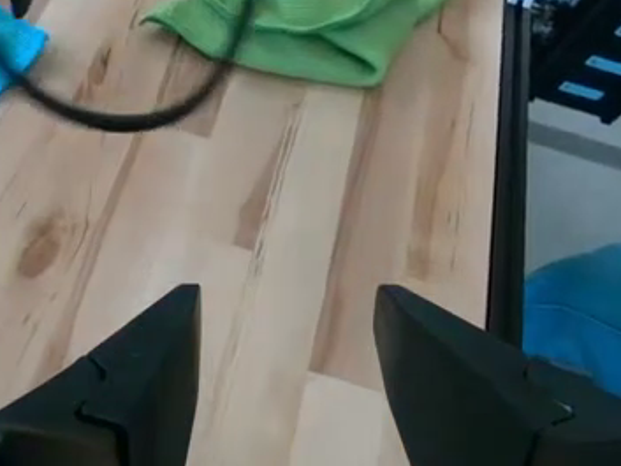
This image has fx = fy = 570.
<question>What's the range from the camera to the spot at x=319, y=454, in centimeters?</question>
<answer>29 centimeters</answer>
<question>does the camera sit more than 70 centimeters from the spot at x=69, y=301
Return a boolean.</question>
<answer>false</answer>
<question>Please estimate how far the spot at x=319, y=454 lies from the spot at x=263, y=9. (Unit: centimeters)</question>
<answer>27 centimeters</answer>
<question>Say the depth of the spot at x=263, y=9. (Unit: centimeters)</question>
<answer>36 centimeters</answer>
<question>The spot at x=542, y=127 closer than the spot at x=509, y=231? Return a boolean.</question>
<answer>false</answer>
